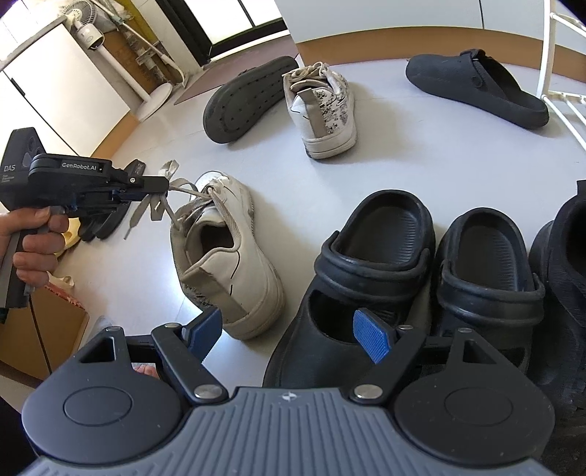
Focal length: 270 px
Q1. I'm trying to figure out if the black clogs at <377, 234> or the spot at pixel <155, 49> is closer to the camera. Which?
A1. the black clogs at <377, 234>

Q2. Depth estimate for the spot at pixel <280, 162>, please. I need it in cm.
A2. 45.1cm

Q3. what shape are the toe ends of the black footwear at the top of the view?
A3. The toe ends are rounded.

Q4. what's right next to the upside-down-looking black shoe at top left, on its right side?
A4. a lace-up sneaker

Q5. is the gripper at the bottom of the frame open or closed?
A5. open

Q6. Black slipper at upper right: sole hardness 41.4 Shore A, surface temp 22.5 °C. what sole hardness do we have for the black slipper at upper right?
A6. 41.4 Shore A

